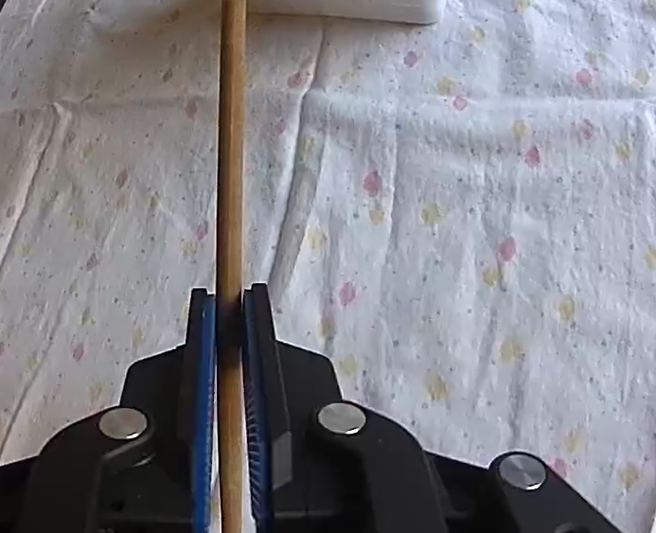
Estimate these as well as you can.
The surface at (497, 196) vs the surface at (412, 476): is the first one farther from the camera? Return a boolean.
True
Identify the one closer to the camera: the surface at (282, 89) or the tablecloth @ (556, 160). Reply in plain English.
Between the surface at (282, 89) and the tablecloth @ (556, 160), the one that comes first in depth is the tablecloth @ (556, 160).
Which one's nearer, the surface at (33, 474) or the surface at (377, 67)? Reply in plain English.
Between the surface at (33, 474) and the surface at (377, 67), the one more in the foreground is the surface at (33, 474).
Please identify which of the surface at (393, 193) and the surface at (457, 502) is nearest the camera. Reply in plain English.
Weighing the surface at (393, 193) against the surface at (457, 502) for camera distance, the nearer is the surface at (457, 502).
